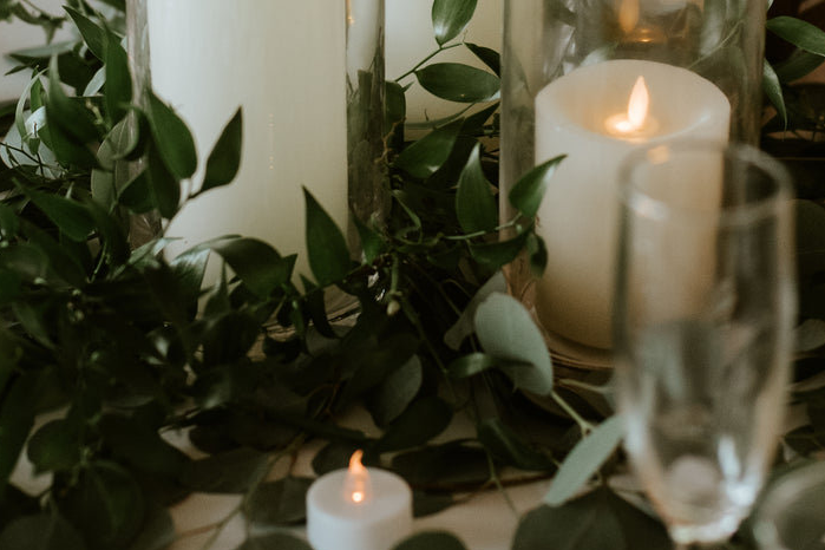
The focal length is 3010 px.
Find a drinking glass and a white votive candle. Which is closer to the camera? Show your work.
Drinking glass: pixel (695, 433), depth ≈ 96.0 cm
White votive candle: pixel (594, 175), depth ≈ 115.3 cm
Comparison: 96.0 < 115.3
Closer to the camera: drinking glass
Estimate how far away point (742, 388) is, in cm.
95.6
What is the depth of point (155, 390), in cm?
111.4
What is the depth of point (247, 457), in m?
1.12
